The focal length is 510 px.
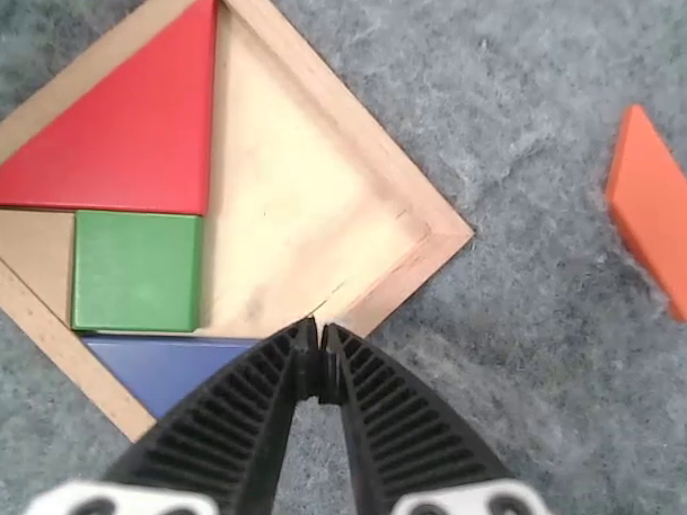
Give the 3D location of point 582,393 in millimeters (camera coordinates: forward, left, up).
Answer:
(178, -82, -47)

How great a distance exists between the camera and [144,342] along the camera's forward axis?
15.9 cm

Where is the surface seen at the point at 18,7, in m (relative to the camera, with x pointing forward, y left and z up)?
(0.162, 0.104, 0.080)

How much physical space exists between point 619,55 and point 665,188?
49 millimetres

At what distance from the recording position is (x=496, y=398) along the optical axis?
0.176 metres

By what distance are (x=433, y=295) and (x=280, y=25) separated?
103 millimetres

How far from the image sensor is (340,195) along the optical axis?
0.169m

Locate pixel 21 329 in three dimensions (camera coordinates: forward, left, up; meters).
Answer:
(0.163, 0.102, -0.023)

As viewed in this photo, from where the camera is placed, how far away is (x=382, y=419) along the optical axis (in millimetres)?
95

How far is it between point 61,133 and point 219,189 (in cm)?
5.0

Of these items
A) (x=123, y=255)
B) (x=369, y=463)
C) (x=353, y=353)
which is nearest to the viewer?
(x=369, y=463)

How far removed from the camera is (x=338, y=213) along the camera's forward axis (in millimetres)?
169

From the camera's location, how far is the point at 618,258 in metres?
0.179

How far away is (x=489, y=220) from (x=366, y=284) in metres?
0.048

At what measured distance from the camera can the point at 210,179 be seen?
0.166 m

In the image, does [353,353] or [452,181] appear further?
[452,181]

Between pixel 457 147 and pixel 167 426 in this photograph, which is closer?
pixel 167 426

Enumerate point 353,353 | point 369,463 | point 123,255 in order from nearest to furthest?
point 369,463
point 353,353
point 123,255

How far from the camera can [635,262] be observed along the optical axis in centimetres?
17.9

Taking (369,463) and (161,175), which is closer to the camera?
(369,463)

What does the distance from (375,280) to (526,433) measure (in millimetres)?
74

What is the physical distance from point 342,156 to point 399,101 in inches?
1.07

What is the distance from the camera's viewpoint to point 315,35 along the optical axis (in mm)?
170
